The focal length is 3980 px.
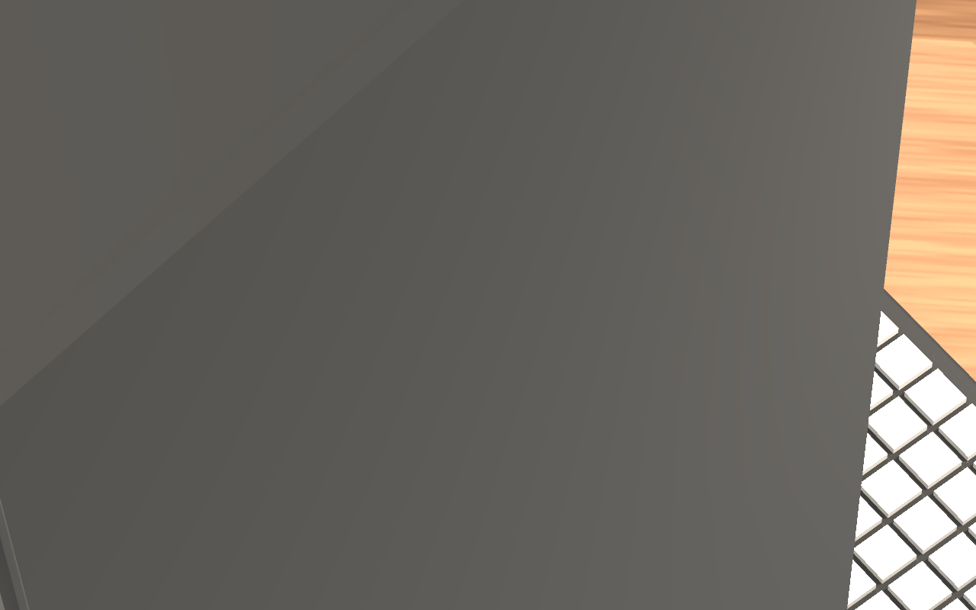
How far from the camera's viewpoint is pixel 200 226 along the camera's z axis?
798 millimetres

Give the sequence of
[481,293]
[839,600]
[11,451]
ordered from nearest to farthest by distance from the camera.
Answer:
[11,451] < [481,293] < [839,600]

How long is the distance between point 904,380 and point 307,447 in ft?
1.931

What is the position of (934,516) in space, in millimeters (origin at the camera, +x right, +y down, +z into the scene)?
(160, 76, 1428)

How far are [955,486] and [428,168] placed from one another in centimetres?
60.7

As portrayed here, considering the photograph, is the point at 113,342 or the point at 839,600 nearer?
the point at 113,342

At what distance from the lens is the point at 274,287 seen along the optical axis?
0.839 m

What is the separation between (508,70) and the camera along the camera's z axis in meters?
0.864

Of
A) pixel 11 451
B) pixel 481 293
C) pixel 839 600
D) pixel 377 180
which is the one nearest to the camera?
pixel 11 451

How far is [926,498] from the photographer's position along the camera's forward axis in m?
1.432

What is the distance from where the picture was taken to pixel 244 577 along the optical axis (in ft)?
3.014

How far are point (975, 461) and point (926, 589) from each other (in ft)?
0.183

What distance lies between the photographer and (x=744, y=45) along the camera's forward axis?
0.958m

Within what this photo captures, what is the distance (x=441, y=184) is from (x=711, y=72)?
4.18 inches

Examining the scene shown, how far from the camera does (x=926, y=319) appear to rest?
4.893 ft

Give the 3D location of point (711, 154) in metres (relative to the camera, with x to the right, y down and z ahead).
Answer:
(0.055, -0.037, 0.984)

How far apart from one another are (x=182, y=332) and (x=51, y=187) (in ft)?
0.136

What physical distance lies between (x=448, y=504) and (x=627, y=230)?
0.271ft

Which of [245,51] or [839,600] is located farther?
[839,600]

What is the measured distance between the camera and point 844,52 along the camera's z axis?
1.011 metres

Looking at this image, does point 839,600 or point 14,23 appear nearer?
point 14,23

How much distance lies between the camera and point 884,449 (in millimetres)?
1446

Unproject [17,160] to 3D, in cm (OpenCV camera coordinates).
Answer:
(-9.6, -2.9, 80.9)
